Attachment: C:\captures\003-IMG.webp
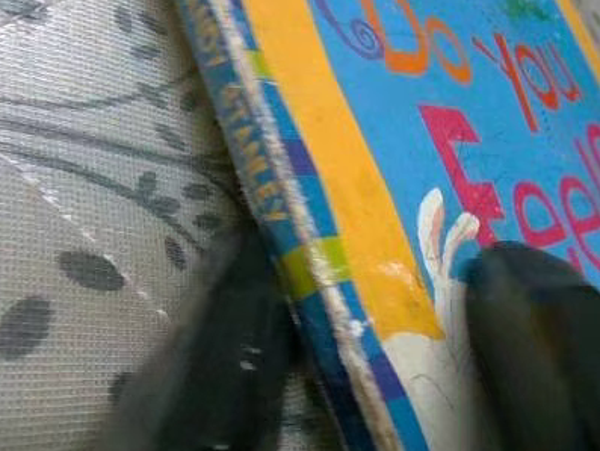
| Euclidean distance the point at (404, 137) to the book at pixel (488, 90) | 4.3 cm |
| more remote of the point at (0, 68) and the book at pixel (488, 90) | the book at pixel (488, 90) |
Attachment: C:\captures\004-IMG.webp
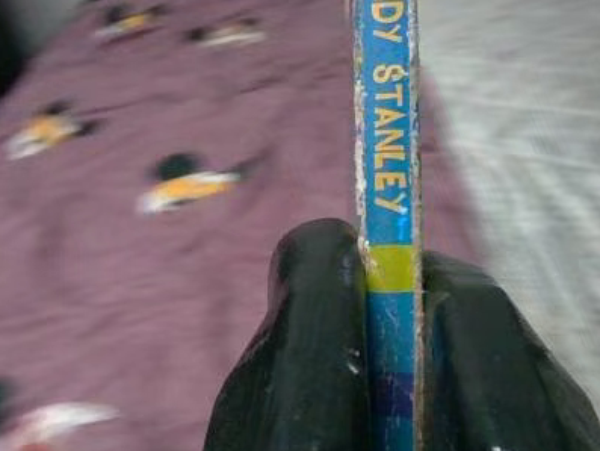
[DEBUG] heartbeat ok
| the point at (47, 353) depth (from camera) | 46.8 cm |
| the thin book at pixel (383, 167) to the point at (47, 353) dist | 44.5 cm |
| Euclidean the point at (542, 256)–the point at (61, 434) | 34.3 cm |
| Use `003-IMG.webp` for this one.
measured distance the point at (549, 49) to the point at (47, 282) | 15.6 cm |
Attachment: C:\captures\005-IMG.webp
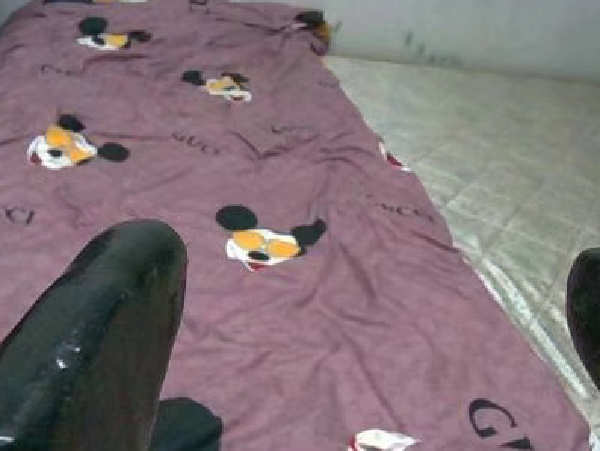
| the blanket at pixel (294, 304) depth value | 66.3 cm |
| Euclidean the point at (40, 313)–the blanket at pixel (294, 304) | 59.7 cm |
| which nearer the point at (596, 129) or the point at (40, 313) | the point at (40, 313) |
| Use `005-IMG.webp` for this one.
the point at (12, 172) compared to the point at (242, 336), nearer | the point at (242, 336) |
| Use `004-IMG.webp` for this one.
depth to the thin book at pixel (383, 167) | 8.3 cm |
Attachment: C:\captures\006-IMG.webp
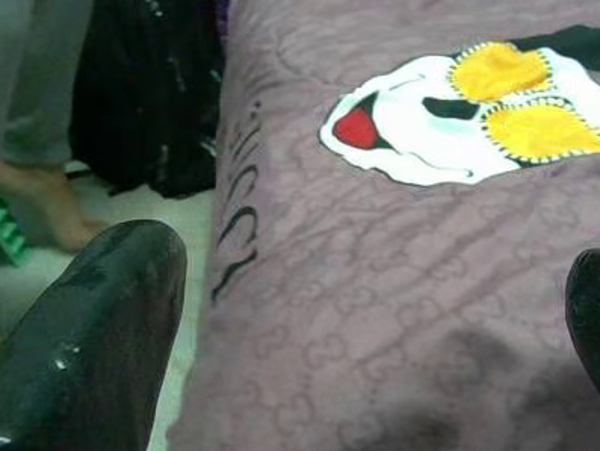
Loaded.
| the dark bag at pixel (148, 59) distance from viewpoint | 101.1 cm |
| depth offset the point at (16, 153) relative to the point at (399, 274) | 63.7 cm |
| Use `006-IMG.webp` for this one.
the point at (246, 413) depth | 22.4 cm |
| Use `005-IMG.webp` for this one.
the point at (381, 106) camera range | 123.8 cm |
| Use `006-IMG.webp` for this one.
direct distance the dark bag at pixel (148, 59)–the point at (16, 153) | 26.4 cm |
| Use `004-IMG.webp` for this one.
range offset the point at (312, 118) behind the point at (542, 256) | 24.2 cm |
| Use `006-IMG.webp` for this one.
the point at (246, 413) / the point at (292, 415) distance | 2.2 cm |
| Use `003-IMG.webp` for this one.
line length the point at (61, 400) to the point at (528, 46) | 14.9 cm |
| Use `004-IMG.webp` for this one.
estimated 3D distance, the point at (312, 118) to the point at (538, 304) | 36.3 cm |
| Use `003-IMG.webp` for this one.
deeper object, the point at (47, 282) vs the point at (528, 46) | the point at (528, 46) |
